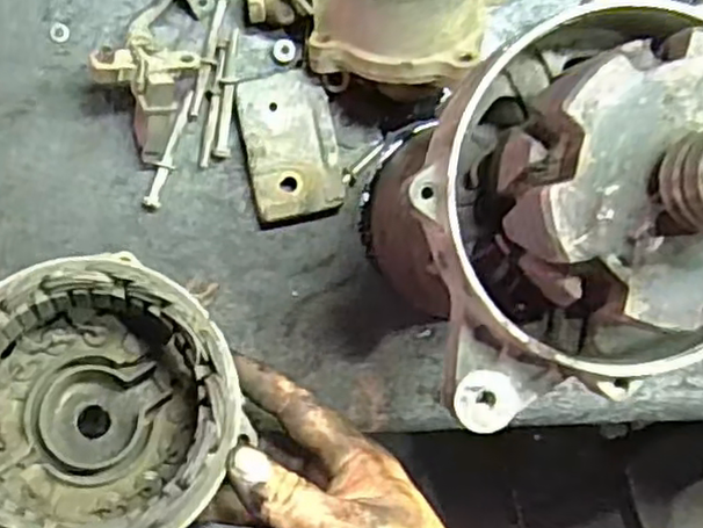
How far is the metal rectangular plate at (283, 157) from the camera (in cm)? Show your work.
Opposite edges: (275, 72), (305, 219)
True span: about 8.2 cm
Apparent span = sqrt((305 - 275)^2 + (219 - 72)^2) = 150 px
Focal length: about 790 px
Distance from the camera = focal length * true span / apparent span = 790 * 8.2 / 150 = 43.2 cm
